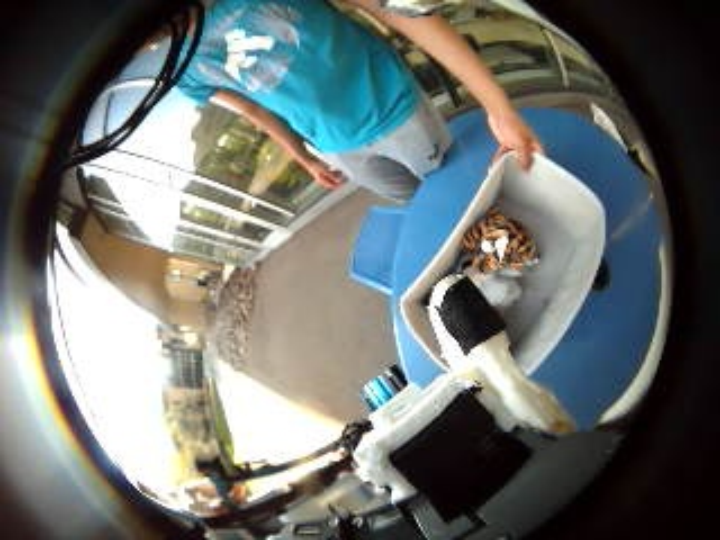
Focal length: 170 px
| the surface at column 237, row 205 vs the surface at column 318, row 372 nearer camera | surface at column 318, row 372 |
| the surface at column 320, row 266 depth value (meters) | 2.13 |
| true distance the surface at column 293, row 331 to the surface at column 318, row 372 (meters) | 0.74 |
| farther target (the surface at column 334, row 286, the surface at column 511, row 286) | surface at column 334, row 286 |
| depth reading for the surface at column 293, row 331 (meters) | 2.28 |
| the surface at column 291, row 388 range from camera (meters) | 2.10 |
